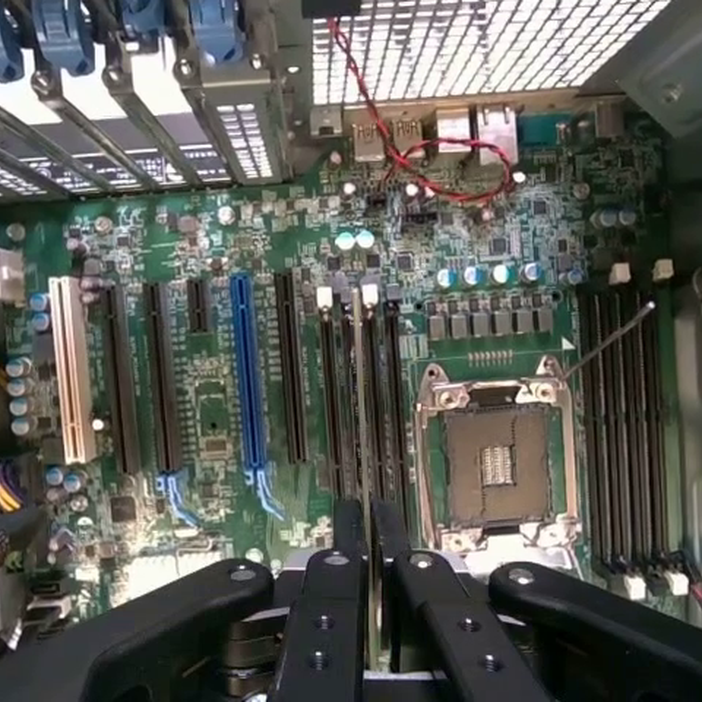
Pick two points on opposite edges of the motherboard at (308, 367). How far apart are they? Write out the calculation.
Actual span ~ 31.9 cm
Edge pixels: (12, 378), (670, 354)
Span in the image = sqrt((670 - 12)**2 + (378 - 354)**2) = 658 px
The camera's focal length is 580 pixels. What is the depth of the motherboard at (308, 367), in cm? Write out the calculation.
Depth = focal length * actual span / span in the image = 580 * 31.9 / 658 = 28.1 cm
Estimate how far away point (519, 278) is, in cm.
27.8
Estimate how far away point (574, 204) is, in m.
0.277
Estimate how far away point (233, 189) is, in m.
0.276
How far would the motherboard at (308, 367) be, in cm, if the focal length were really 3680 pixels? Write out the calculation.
Depth = focal length * actual span / span in the image = 3680 * 31.9 / 658 = 178.4 cm
